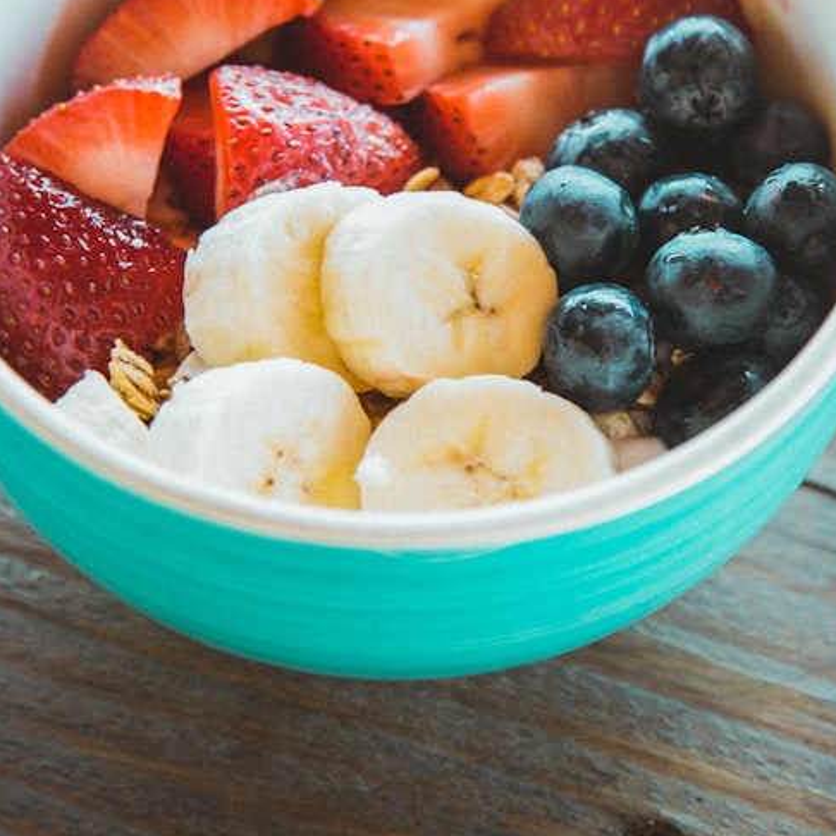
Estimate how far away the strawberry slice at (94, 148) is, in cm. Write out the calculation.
Edges: (6, 146), (154, 191)
Physical span ≈ 2.2 cm
Span in the image = √((154 − 6)² + (191 − 146)²) = 155 px
Focal length ≈ 2750 px
Depth = focal length × physical span / span in the image = 2750 × 2.2 / 155 = 39.0 cm
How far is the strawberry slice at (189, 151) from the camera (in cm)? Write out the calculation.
Edges: (194, 78), (194, 226)
Physical span ≈ 2.1 cm
Span in the image = 226 − 78 = 148 px
Depth = focal length × physical span / span in the image = 2750 × 2.1 / 148 = 39.0 cm
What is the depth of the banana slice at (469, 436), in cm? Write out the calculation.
Edges: (355, 475), (612, 451)
Physical span ≈ 3.3 cm
Span in the image = √((612 − 355)² + (475 − 451)²) = 258 px
Depth = focal length × physical span / span in the image = 2750 × 3.3 / 258 = 35.2 cm
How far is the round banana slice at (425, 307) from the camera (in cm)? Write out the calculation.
Edges: (321, 294), (558, 294)
Physical span ≈ 3.2 cm
Span in the image = 558 − 321 = 237 px
Depth = focal length × physical span / span in the image = 2750 × 3.2 / 237 = 37.1 cm
